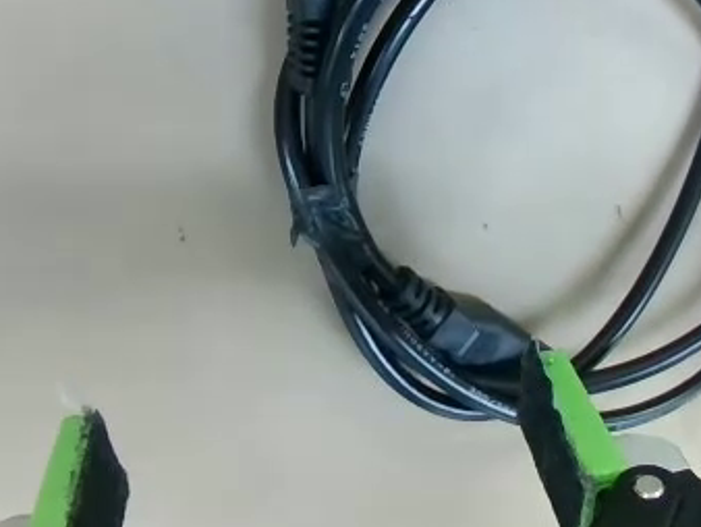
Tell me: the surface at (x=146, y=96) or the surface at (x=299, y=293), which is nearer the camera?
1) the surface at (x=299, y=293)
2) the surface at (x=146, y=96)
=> 2)
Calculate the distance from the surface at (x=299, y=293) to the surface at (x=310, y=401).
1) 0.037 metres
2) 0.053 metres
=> 1)
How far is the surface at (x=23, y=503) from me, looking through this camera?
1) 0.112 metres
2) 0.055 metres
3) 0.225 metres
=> 3)
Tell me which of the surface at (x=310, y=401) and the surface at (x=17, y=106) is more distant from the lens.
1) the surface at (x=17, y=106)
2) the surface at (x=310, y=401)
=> 2)
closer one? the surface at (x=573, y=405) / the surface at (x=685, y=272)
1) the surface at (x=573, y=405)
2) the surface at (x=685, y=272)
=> 1)
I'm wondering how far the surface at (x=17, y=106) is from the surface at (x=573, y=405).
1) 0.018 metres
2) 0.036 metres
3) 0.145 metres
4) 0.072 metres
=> 3)
